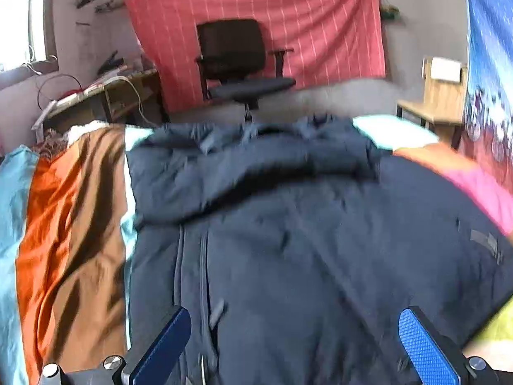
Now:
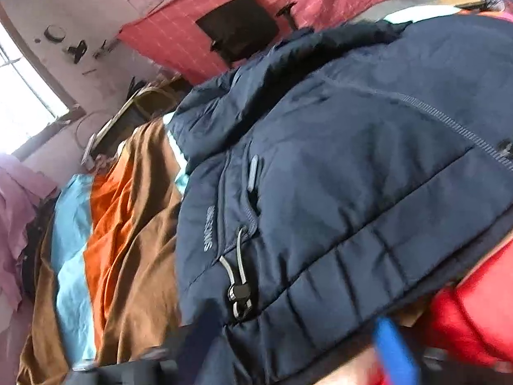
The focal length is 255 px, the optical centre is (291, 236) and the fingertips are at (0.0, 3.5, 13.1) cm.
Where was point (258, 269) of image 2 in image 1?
out of view
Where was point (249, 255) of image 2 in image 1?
out of view
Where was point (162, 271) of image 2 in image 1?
[109, 343]
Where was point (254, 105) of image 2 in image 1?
[220, 200]
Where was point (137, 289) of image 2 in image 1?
[83, 350]
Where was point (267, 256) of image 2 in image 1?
out of view
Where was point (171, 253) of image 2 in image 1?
[118, 326]
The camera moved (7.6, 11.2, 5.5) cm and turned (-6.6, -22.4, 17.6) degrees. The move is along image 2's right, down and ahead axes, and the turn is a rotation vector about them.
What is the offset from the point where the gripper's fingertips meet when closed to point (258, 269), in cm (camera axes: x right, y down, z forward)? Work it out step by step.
In image 1: out of view, so can't triangulate
Depth ≈ 13.8 cm
Right of the camera = (x - centre x) × depth / focal length = (258 - 291) × 13.8 / 255 = -1.8 cm
Down from the camera = (y - centre y) × depth / focal length = (269 - 236) × 13.8 / 255 = 1.8 cm
Offset = (right, down, depth) - fingertips = (-1.8, 1.8, 13.8) - (0.0, 3.5, 13.1) = (-1.8, -1.7, 0.7) cm
Between the fingers? maybe
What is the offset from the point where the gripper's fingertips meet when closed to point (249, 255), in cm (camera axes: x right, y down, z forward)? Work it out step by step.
In image 1: out of view, so can't triangulate
Depth ≈ 14.4 cm
Right of the camera = (x - centre x) × depth / focal length = (249 - 291) × 14.4 / 255 = -2.4 cm
Down from the camera = (y - centre y) × depth / focal length = (255 - 236) × 14.4 / 255 = 1.1 cm
Offset = (right, down, depth) - fingertips = (-2.4, 1.1, 14.4) - (0.0, 3.5, 13.1) = (-2.4, -2.4, 1.3) cm
Between the fingers? no
